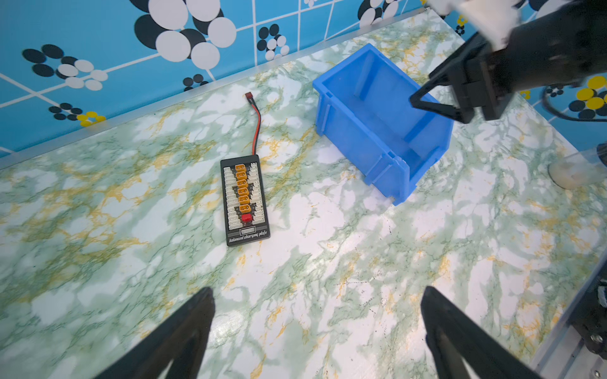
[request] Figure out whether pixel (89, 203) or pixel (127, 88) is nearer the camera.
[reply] pixel (89, 203)
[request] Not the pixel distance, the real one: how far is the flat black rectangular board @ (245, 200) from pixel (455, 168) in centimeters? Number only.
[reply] 44.6
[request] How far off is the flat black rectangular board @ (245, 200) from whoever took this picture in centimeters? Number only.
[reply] 35.9
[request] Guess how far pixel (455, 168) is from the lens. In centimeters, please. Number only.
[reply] 46.9
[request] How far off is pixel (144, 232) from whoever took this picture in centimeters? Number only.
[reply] 33.6
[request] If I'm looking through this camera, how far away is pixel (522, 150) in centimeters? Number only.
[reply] 51.7
